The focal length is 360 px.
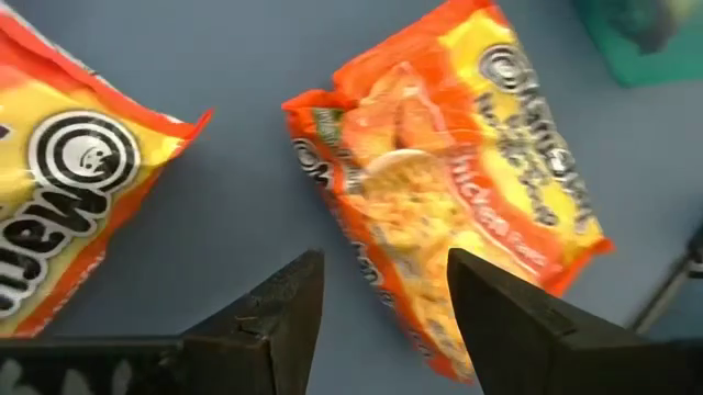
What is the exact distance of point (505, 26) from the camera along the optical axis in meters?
0.15

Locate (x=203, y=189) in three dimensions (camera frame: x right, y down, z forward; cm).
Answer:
(-5.7, -0.4, 13.5)

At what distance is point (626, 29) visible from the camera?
19.7cm

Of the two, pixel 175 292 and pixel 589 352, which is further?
pixel 175 292

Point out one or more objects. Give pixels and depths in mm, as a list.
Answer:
- flat orange-and-yellow plastic noodle packet (449, 188): 138 mm

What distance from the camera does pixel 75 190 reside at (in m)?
0.09

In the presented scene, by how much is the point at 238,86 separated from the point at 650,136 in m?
0.26

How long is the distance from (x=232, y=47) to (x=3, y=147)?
0.08 metres

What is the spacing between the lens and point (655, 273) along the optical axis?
23.5 cm

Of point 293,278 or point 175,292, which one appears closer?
point 293,278

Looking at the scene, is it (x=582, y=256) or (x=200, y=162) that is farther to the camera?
(x=582, y=256)

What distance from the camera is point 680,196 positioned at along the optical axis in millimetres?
244

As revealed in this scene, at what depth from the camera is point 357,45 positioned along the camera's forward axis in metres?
0.16

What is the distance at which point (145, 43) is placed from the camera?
12.8 cm

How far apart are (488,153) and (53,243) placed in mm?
147

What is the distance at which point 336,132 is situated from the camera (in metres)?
0.12

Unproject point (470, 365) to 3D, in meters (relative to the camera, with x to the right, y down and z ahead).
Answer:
(0.045, 0.065, 0.138)

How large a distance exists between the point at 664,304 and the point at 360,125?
25.1 cm
